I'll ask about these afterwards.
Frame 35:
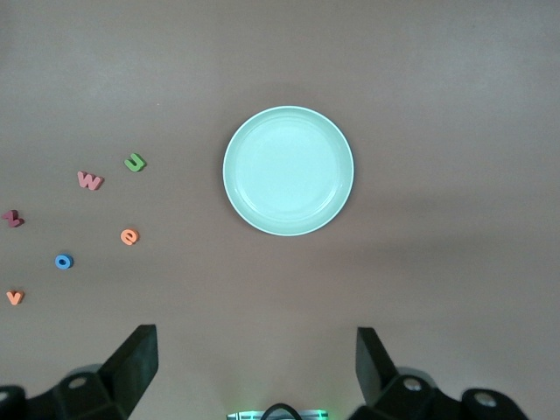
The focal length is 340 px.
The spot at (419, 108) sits 517 mm from the camera.
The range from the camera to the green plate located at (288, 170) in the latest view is 534 mm.
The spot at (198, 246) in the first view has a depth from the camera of 567 mm.
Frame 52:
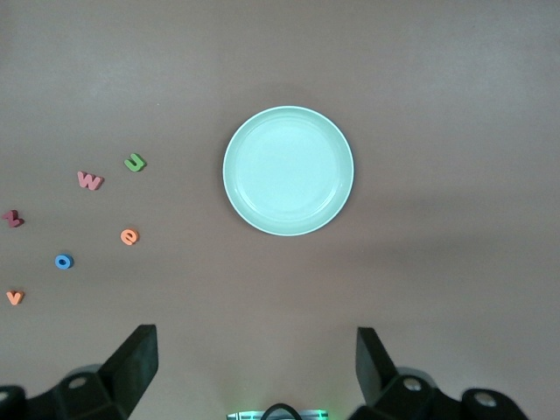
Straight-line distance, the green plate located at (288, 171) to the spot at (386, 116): 172 mm.
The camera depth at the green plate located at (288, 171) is 534 mm.
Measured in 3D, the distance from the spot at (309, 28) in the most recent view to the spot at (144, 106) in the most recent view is 271 mm.
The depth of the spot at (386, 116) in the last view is 520 mm.
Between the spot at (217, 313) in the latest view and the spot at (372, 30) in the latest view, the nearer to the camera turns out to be the spot at (372, 30) in the latest view.
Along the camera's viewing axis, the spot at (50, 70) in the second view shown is 497 mm out.
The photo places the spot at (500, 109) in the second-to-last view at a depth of 519 mm.
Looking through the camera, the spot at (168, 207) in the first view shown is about 550 mm away.
